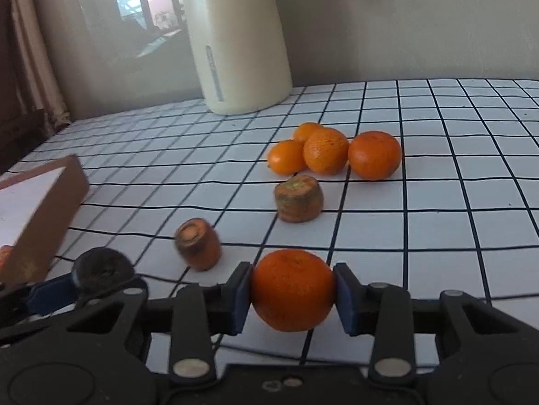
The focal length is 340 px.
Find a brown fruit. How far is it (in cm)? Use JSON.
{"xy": [300, 199], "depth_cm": 23.4}
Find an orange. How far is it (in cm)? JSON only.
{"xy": [292, 284], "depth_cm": 11.2}
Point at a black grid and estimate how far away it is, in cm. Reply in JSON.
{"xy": [527, 195], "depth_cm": 21.5}
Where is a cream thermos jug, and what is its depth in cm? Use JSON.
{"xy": [236, 37], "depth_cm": 40.7}
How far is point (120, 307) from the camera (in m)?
0.080
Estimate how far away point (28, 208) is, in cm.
33.8
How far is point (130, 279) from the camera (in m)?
0.181
